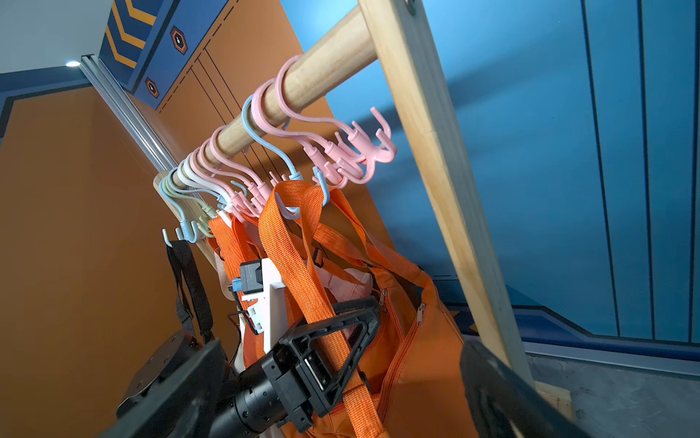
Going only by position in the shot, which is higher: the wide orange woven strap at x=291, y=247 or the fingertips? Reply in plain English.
In the shot, the wide orange woven strap at x=291, y=247 appears higher than the fingertips.

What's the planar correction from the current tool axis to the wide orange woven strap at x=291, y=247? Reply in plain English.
To line the gripper up with the wide orange woven strap at x=291, y=247 in its own frame, it should move 52 mm to the left and 47 mm down.

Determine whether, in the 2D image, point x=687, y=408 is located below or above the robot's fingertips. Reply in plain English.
Point x=687, y=408 appears below the robot's fingertips in the 2D image.

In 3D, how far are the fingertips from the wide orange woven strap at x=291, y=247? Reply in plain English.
The distance separating the wide orange woven strap at x=291, y=247 from the fingertips is 157 mm.

